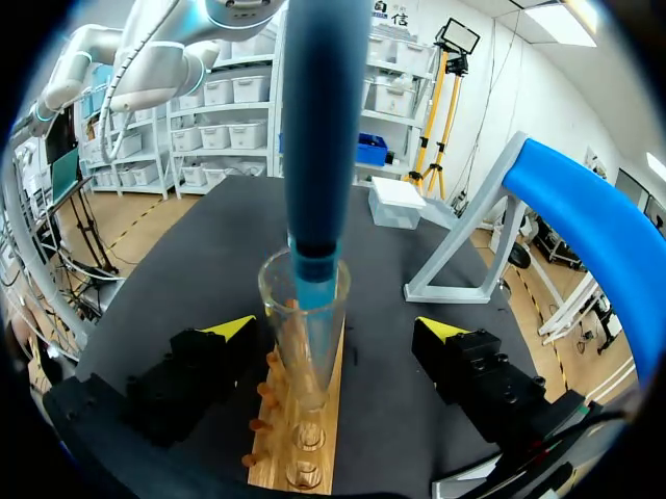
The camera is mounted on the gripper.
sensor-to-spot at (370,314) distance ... 28.4 centimeters
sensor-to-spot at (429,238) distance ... 45.2 centimeters
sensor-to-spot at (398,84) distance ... 116.3 centimeters
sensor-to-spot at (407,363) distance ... 22.7 centimeters
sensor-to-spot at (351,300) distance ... 30.0 centimeters
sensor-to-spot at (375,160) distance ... 158.9 centimeters
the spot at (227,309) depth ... 25.8 centimeters
